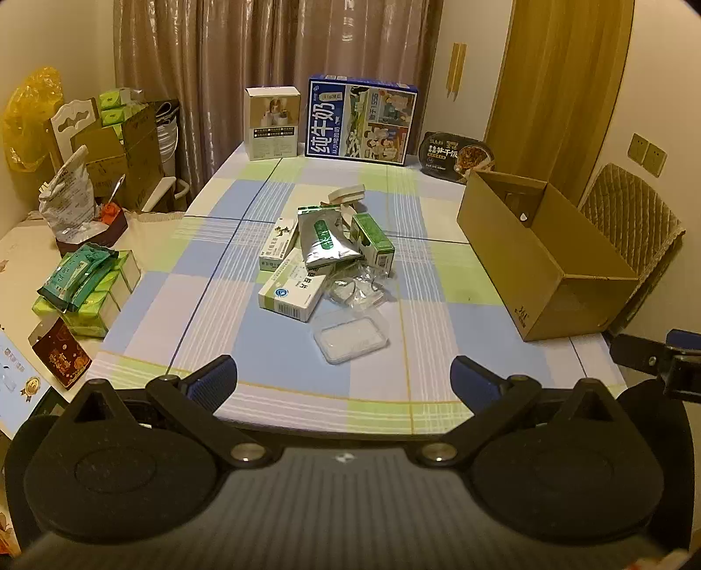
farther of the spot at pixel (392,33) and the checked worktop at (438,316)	The spot at pixel (392,33)
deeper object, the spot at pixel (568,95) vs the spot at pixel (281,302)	The spot at pixel (568,95)
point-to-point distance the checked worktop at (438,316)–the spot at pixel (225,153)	67 inches
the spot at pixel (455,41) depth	42 inches
